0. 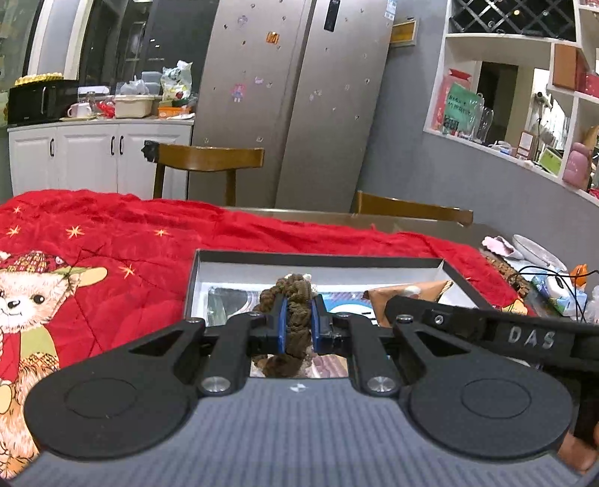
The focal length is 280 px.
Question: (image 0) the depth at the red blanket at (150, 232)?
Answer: 0.34 meters

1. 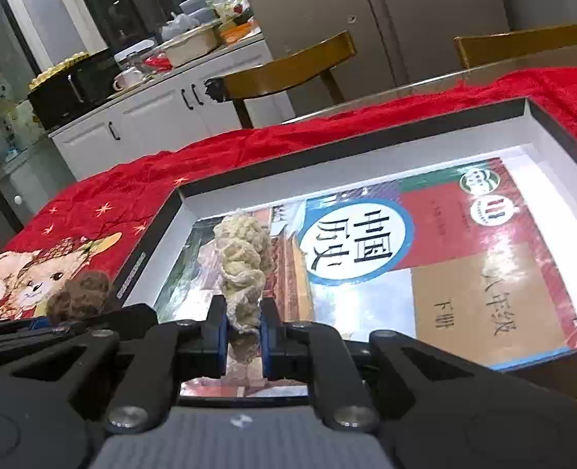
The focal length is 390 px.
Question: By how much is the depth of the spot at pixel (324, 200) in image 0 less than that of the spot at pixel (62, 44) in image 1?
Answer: 0.35 meters

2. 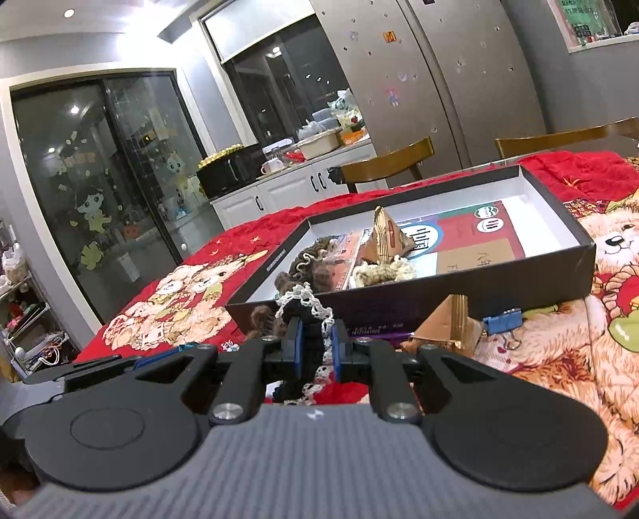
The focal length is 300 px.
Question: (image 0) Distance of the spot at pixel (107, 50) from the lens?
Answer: 1.35 meters

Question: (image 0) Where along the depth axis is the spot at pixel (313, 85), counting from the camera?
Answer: 1.22 meters

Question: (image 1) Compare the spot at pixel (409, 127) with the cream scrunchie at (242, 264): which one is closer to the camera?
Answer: The cream scrunchie at (242, 264)

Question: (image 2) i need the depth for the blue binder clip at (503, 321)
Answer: 0.16 meters

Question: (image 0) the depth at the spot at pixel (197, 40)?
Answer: 1.53 meters

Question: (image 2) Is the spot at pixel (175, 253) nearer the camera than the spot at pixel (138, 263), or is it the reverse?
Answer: The spot at pixel (138, 263)

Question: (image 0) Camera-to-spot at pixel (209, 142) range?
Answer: 1.20 meters

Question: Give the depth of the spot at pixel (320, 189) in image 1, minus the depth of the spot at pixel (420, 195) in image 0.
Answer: -0.90 meters

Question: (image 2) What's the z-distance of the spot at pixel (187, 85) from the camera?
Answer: 2.21 meters

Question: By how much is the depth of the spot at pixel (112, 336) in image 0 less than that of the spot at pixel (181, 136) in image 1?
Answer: 1.64 meters

